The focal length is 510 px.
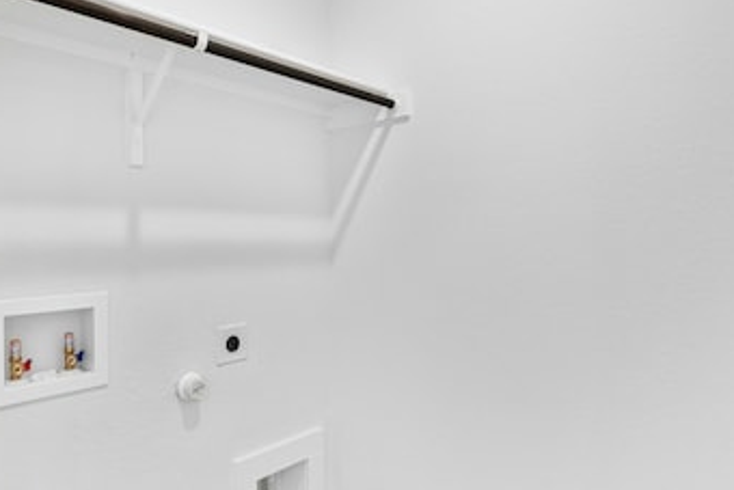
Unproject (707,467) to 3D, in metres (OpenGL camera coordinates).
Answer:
(0.76, -0.50, -1.26)

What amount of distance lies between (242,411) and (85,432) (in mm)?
495

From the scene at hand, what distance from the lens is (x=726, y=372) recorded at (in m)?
1.23

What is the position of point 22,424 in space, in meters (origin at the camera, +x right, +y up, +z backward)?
(-0.78, -0.40, -1.07)

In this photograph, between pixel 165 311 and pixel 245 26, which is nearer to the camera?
pixel 165 311

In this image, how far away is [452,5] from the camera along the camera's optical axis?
161 centimetres

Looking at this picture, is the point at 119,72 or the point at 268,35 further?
the point at 268,35

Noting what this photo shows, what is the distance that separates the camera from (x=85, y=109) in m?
1.18

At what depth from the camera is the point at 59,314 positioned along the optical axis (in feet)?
3.83

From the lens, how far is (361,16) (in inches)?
71.5

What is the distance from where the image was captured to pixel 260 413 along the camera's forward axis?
5.37ft

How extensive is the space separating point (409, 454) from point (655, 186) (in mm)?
1079

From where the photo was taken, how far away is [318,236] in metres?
1.85

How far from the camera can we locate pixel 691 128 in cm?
125

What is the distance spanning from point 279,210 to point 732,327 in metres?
1.23

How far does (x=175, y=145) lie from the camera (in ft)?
4.51

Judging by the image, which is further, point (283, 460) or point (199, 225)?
point (283, 460)

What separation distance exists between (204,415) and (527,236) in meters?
1.06

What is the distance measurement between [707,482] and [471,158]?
976 mm

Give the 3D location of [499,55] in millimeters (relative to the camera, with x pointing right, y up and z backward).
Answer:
(368, 549, -1522)

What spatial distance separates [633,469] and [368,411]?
81cm
